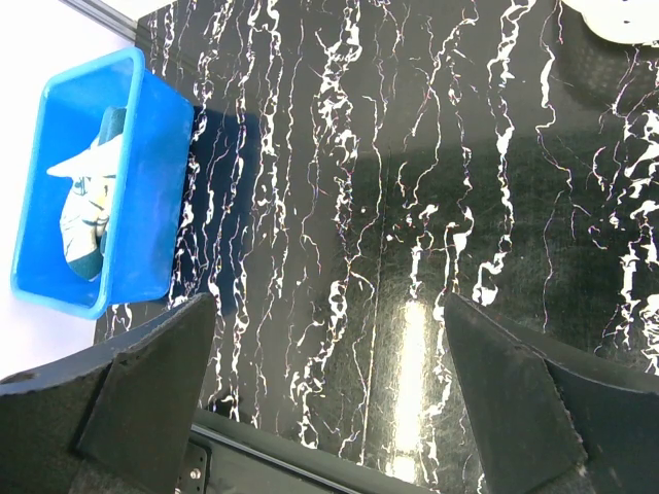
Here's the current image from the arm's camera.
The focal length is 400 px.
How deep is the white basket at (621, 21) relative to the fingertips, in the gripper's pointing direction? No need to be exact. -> 299 mm.
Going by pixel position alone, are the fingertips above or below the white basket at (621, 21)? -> Below.
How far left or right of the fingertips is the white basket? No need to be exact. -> Right by 256 mm.
